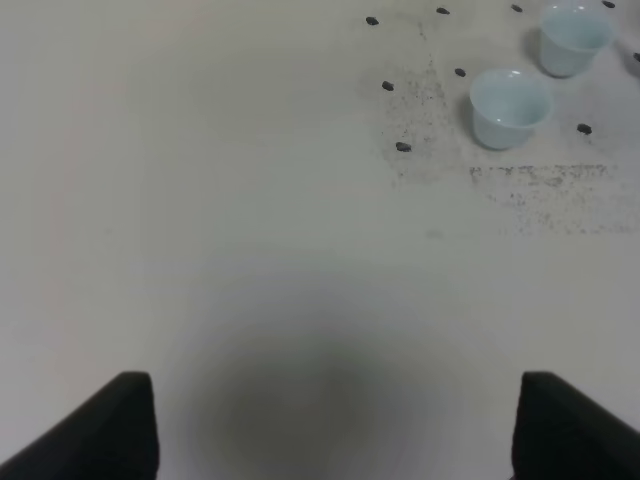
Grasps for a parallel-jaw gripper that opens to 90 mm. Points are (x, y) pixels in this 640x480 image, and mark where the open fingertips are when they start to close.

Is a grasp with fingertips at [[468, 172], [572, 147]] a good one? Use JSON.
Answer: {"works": false, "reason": "slips"}

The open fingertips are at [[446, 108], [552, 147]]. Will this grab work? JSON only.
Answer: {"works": true}

